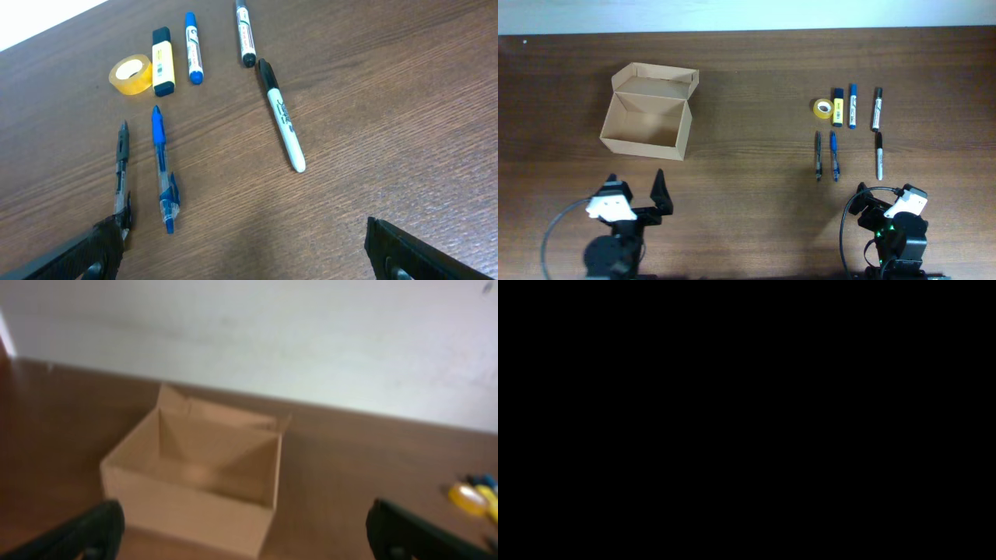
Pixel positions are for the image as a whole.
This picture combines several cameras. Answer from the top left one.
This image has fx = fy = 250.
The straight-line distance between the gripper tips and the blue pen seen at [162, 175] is 0.154 meters.
